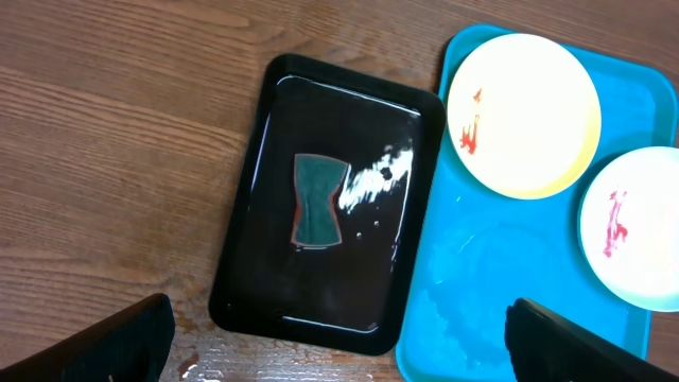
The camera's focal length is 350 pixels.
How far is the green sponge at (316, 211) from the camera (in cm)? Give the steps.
Real size ≈ 10.1 cm
Endpoints: (314, 249), (321, 155)
Size in the image = √((321 - 314)² + (249 - 155)²) = 94 px
Depth = focal length × real size / size in the image = 350 × 10.1 / 94 = 37.6 cm
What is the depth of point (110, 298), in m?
0.340
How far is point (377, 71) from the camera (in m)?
0.386
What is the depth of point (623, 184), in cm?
41.1
